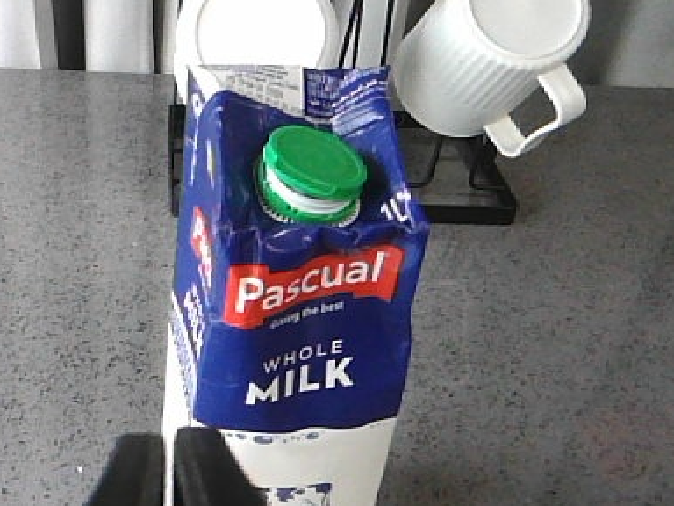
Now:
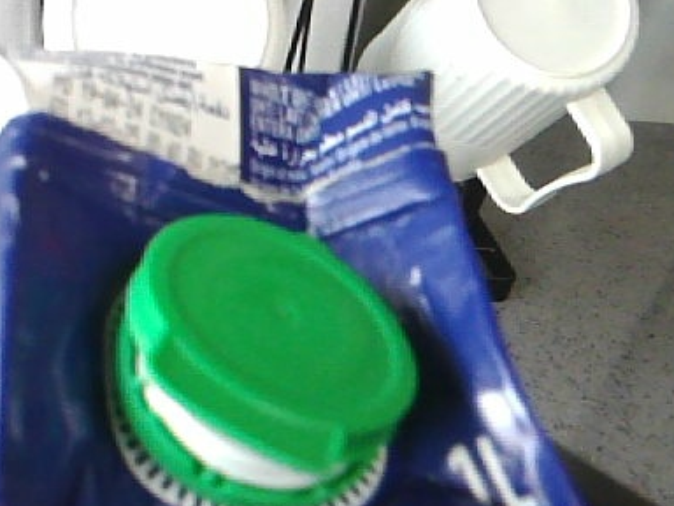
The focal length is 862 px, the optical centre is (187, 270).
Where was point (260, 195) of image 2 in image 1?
[312, 121]
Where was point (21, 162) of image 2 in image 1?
[220, 108]
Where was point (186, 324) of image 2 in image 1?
[284, 156]
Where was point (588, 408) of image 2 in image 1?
[566, 295]
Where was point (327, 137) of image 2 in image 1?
[342, 97]
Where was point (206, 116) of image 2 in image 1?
[288, 90]
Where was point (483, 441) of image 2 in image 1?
[391, 199]
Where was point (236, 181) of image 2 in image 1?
[302, 115]
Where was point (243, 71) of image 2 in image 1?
[305, 69]
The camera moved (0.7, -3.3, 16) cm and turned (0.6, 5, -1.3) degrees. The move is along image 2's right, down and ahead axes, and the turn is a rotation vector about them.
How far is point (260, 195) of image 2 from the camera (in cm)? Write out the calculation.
In image 1: (312, 121)
Lens distortion: small
Corrected for the turn = (312, 121) rotated by (-0.6, -5, 1.3) degrees = (239, 134)
Shift in y = 134 - 195 = -61 px
Pixels from centre = 134 - 270 = -136 px
Depth = (focal length * move down - pixels from centre * move ahead) / shift = (862 * (-3.3) - (-136) * 16) / (-61) = (-2844.6 - (-2176)) / (-61) = -668.6 / (-61) = 11.0 cm
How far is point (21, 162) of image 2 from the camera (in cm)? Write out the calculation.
In image 1: (220, 108)
Lens distortion: small
Corrected for the turn = (220, 108) rotated by (-0.6, -5, 1.3) degrees = (148, 117)
Shift in x = 148 - 21 = 127 px
Pixels from centre = 148 - 187 = -39 px
Depth = (focal length * move right - pixels from centre * move ahead) / shift = (862 * 0.7 - (-39) * 16) / 127 = (603.4 - (-624)) / 127 = 1227.4 / 127 = 9.7 cm
